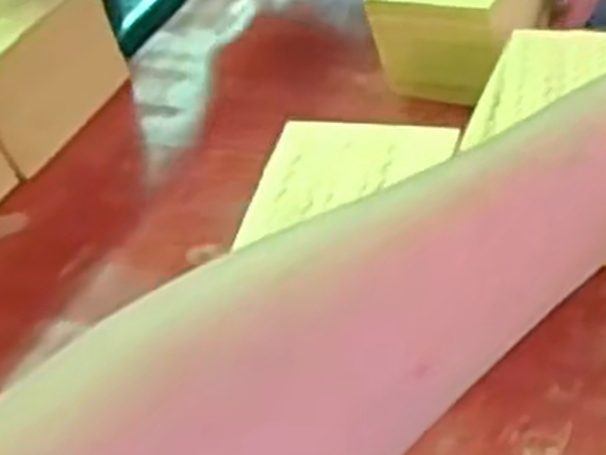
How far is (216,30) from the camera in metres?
1.038

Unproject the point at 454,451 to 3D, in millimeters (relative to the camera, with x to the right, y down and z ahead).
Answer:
(93, 137, 623)

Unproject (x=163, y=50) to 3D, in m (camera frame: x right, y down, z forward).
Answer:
(-0.126, -0.168, 1.005)

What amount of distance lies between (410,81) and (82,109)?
28.7 cm

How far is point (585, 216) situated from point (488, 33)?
55.9cm

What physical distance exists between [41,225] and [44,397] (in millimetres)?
645

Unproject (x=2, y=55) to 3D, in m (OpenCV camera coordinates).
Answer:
(-0.226, -0.135, 0.857)

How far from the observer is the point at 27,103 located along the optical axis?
889 mm

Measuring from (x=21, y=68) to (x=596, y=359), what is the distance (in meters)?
0.515

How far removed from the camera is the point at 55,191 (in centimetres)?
89.4

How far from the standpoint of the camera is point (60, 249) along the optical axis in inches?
33.63

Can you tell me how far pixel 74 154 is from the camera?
3.036ft

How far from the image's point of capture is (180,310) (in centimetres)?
25.5

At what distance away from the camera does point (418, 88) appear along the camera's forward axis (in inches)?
34.51

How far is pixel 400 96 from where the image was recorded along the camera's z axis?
90.3 centimetres

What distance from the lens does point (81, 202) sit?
0.873m
